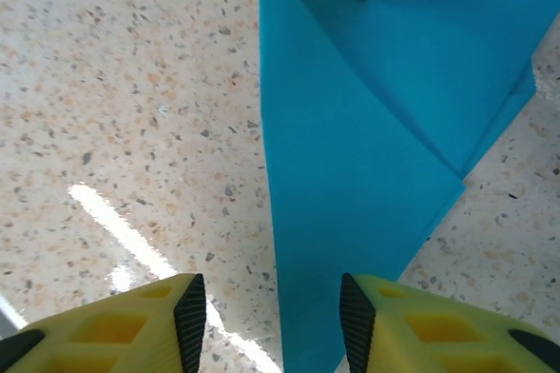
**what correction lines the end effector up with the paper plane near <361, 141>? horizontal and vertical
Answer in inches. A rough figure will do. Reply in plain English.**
Just 1 inch to the right and 1 inch up.

